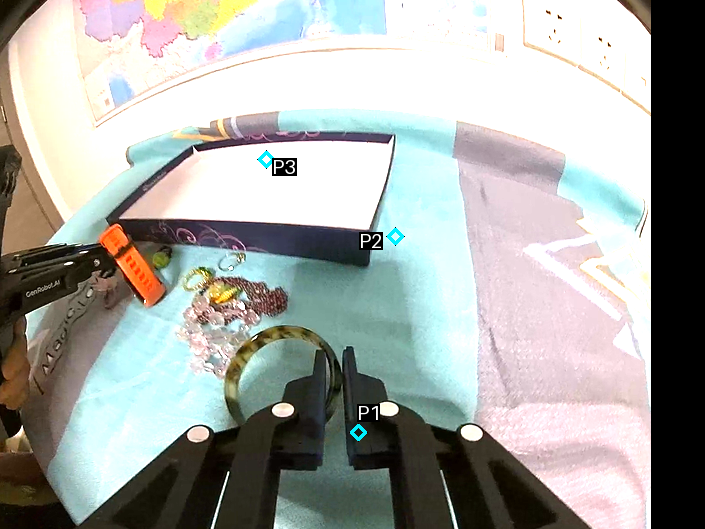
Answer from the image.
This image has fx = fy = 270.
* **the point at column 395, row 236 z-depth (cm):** 20.3
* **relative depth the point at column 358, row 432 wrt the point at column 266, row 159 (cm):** -26.6
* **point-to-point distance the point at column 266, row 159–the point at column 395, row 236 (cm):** 21.5
